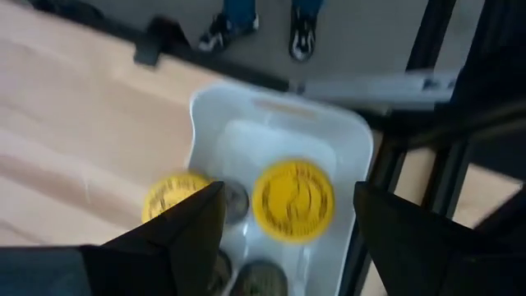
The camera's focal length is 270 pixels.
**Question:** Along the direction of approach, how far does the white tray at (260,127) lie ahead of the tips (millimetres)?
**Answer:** 166 millimetres

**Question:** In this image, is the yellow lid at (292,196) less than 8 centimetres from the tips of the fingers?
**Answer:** yep

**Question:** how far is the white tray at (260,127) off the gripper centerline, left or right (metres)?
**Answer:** left 0.016 metres

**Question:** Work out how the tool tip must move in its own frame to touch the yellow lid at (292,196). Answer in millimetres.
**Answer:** right 6 millimetres / down 22 millimetres / forward 41 millimetres

